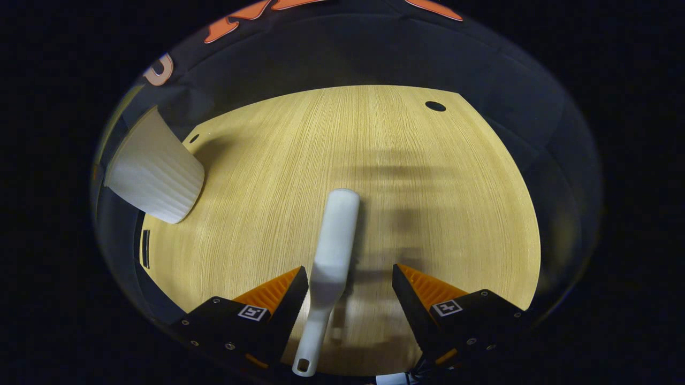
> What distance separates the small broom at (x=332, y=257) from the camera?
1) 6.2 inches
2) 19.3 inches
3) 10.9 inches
1
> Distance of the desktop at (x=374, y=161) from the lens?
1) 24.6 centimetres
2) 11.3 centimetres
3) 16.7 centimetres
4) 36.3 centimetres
1
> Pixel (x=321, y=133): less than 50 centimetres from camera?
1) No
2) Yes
2
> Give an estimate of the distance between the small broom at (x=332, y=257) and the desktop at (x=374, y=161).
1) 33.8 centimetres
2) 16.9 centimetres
2
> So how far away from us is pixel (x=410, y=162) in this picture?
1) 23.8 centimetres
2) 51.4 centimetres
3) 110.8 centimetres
1
